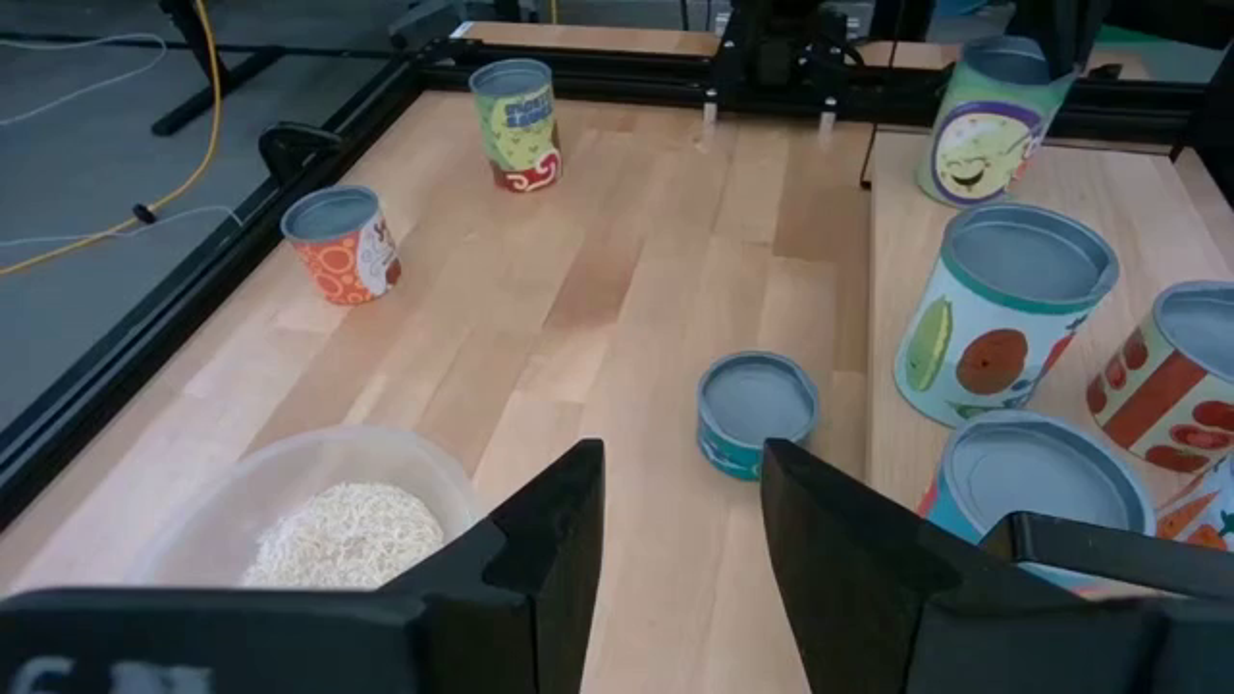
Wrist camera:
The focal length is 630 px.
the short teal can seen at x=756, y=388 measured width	0.063m.
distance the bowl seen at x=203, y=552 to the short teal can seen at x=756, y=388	0.284m.
